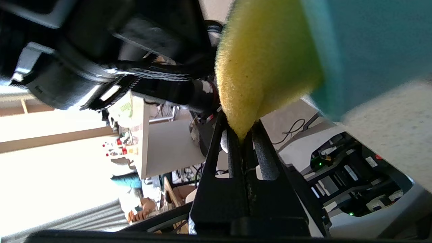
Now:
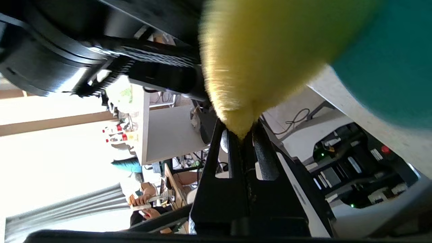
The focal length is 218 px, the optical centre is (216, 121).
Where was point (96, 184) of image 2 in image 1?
[95, 200]
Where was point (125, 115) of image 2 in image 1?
[125, 129]
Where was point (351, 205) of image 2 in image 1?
[350, 213]
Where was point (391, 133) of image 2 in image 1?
[370, 134]
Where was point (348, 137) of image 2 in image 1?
[344, 145]
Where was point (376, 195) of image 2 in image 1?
[374, 203]
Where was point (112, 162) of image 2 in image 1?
[111, 178]
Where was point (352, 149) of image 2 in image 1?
[348, 157]
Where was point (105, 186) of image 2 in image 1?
[104, 202]
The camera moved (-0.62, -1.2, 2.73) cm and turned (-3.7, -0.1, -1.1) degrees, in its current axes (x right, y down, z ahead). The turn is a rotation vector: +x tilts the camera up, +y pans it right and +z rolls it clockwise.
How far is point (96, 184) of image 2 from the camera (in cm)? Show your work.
Match in image 1: (95, 200)
Lens distortion: small
With the camera's turn undone = (95, 200) rotated by (3.7, 0.1, 1.1) degrees = (97, 182)
Disparity in y = 182 - 184 = -2 px, too small to triangulate
Estimated depth: about 361.7 cm
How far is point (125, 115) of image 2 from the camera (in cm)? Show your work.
Match in image 1: (125, 129)
Lens distortion: small
With the camera's turn undone = (125, 129) rotated by (3.7, 0.1, 1.1) degrees = (125, 113)
Disparity in y = 113 - 115 = -2 px, too small to triangulate
Estimated depth: about 177.1 cm
